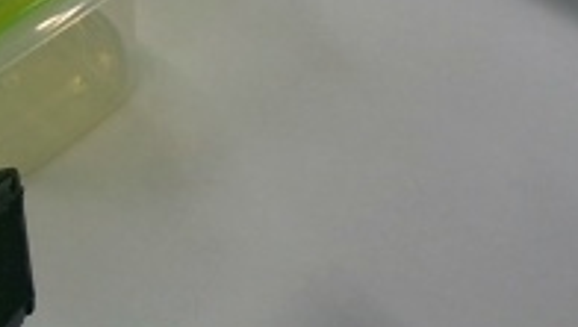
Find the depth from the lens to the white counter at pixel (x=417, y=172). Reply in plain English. It's about 6.7 inches away.
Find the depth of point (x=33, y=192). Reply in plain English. It's about 6.7 inches away.
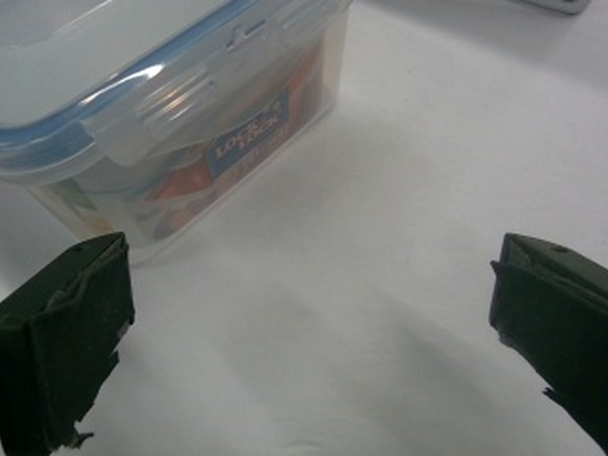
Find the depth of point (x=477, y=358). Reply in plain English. It's about 5.0 inches away.
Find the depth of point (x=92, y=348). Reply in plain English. It's about 2.8 inches away.
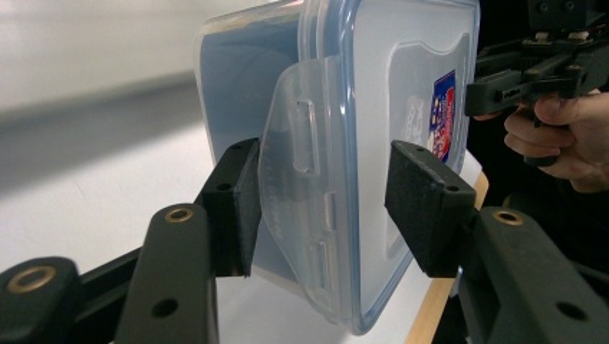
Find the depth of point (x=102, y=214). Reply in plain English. It's about 6.9 inches away.
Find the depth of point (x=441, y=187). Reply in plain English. It's about 3.2 inches away.
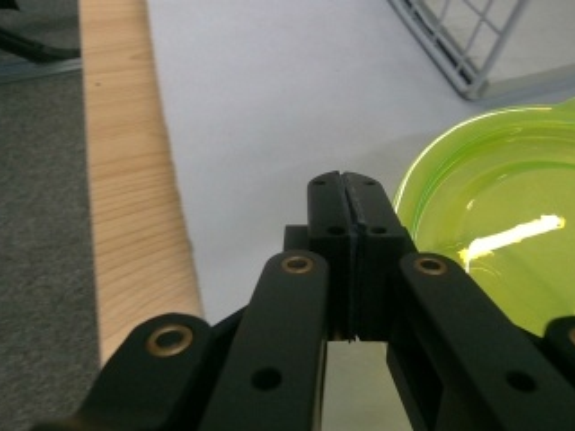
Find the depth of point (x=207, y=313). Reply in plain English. It's about 5.7 inches away.
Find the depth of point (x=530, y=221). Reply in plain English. It's about 6.2 inches away.
